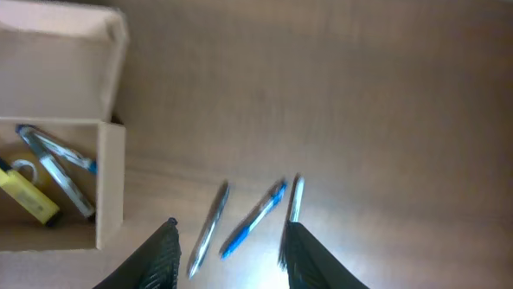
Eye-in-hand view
<question>Estimate the left/right move needed to align the gripper with the yellow highlighter. Use millimeters. Roughly is fine. Answer in JSON. Use signs: + is right.</question>
<answer>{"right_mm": -247}</answer>
<question>what is distance of the blue pen at pixel (272,198) to the camera
Use millimeters. Roughly is fine. Answer in JSON.</question>
<answer>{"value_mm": 419}</answer>
<question>Tool tip moves 92 mm along its heading. Still short of the yellow highlighter afterwards? Answer in JSON.</question>
<answer>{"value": true}</answer>
